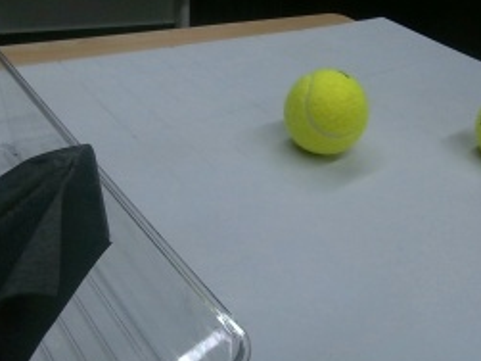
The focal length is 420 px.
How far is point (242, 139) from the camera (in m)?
0.341
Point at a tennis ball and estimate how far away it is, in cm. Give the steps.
Location: (326, 102)
Opposite edges: (325, 70), (325, 154)
Apparent span = 154 - 70 = 84 px
True span ≈ 6.3 cm
Depth = focal length × true span / apparent span = 420 × 6.3 / 84 = 31.5 cm
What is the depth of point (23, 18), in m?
1.387
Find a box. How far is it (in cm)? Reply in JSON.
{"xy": [142, 354], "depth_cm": 18.5}
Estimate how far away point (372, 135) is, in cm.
38.4
